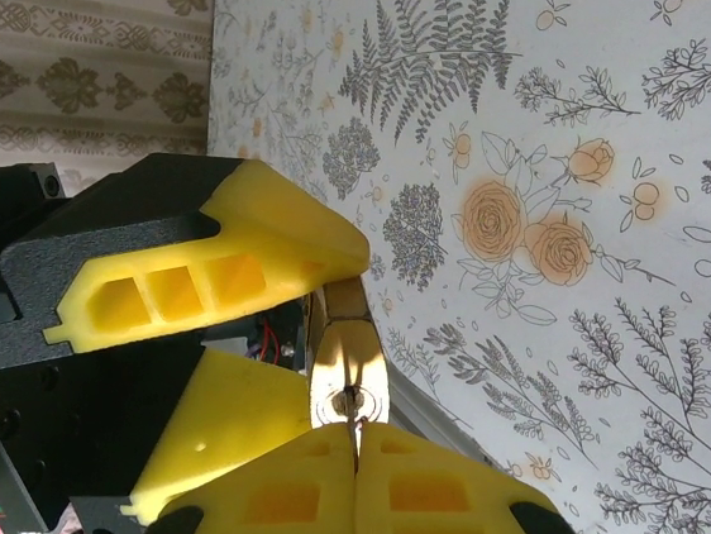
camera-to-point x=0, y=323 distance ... 92 millimetres
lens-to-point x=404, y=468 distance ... 73 millimetres
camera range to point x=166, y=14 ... 640 millimetres
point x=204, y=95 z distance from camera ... 701 millimetres
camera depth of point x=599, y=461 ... 201 millimetres
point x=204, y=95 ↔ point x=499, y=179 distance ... 583 millimetres
